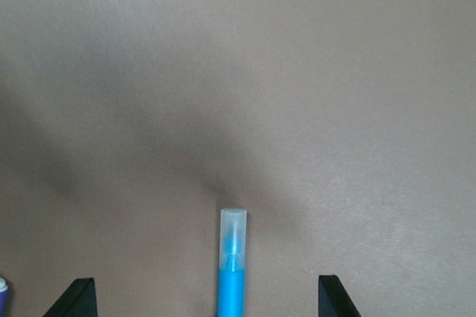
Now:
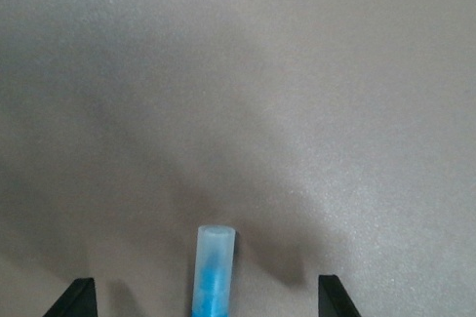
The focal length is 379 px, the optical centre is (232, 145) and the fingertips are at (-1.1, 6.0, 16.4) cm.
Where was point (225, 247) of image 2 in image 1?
[240, 222]
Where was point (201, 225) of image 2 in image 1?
[222, 208]
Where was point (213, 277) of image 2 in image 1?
[232, 243]
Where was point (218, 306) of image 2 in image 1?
[237, 263]
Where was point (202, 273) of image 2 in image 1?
[224, 241]
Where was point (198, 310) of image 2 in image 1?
[223, 266]
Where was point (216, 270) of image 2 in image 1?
[235, 238]
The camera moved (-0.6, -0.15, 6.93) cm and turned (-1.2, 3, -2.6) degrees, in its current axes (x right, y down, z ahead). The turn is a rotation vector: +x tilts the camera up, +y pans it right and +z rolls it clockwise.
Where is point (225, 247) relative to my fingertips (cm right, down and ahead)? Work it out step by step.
Same point in image 1: (240, 222)
Lens distortion: small
With the camera's turn undone = (240, 222) rotated by (1.2, -3, 2.6) degrees = (217, 214)
Disparity in y = 214 - 247 = -33 px
Pixels from centre = 214 - 145 = 69 px
Depth = (focal length * move down - pixels from centre * move ahead) / disparity = (379 * (-0.15) - 69 * 6.93) / (-33) = (-56.85 - 478.17) / (-33) = -535.02 / (-33) = 16.2 cm
Right of the camera = (x - centre x) * depth / focal length = (225 - 232) * 16.2 / 379 = -0.3 cm
Down from the camera = (y - centre y) * depth / focal length = (247 - 145) * 16.2 / 379 = 4.4 cm
From the fingertips = (right, down, depth) - fingertips = (-0.3, 4.4, 16.2) - (-1.1, 6.0, 16.4) = (0.8, -1.6, -0.2) cm
Between the fingers? maybe
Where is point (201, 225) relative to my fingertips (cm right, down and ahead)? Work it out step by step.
Same point in image 1: (222, 208)
Lens distortion: small
With the camera's turn undone = (222, 208) rotated by (1.2, -3, 2.6) degrees = (199, 199)
Disparity in y = 199 - 225 = -26 px
Pixels from centre = 199 - 145 = 54 px
Depth = (focal length * move down - pixels from centre * move ahead) / disparity = (379 * (-0.15) - 54 * 6.93) / (-26) = (-56.85 - 374.22) / (-26) = -431.07 / (-26) = 16.6 cm
Right of the camera = (x - centre x) * depth / focal length = (201 - 232) * 16.6 / 379 = -1.4 cm
Down from the camera = (y - centre y) * depth / focal length = (225 - 145) * 16.6 / 379 = 3.5 cm
From the fingertips = (right, down, depth) - fingertips = (-1.4, 3.5, 16.6) - (-1.1, 6.0, 16.4) = (-0.3, -2.5, 0.2) cm
Between the fingers? no
